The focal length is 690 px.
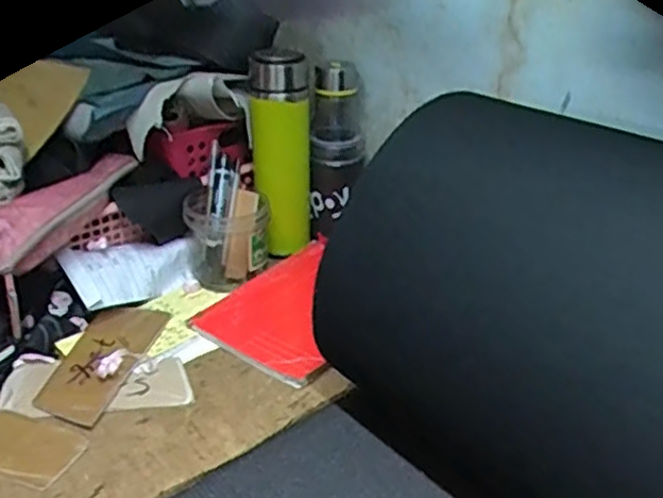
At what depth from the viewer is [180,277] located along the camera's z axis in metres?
0.738

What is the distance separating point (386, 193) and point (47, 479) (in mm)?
328

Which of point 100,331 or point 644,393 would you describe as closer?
point 644,393

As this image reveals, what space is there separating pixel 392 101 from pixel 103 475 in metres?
0.464

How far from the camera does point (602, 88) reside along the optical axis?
1.829 ft

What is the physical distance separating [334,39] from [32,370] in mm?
478

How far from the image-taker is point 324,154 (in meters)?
0.785

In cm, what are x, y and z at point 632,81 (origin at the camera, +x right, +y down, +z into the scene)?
(23.5, -13.1, 53.8)

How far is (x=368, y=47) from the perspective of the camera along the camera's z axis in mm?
755

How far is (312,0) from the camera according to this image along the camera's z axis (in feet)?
2.606

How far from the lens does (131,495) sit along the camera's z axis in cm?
50.1

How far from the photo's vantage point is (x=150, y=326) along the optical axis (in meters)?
0.698

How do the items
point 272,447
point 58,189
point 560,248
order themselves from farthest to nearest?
point 58,189 → point 272,447 → point 560,248

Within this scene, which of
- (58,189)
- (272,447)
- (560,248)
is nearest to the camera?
(560,248)

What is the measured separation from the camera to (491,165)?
0.459 m

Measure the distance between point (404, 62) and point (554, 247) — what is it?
0.317m

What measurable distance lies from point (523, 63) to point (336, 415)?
0.345 m

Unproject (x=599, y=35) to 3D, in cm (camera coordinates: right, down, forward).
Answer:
(21.1, -16.8, 54.3)

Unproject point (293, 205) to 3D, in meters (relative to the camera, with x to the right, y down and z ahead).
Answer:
(-0.043, -0.049, 0.787)

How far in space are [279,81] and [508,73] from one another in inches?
9.13

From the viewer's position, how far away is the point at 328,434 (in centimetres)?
55.6

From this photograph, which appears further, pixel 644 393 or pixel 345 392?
pixel 345 392
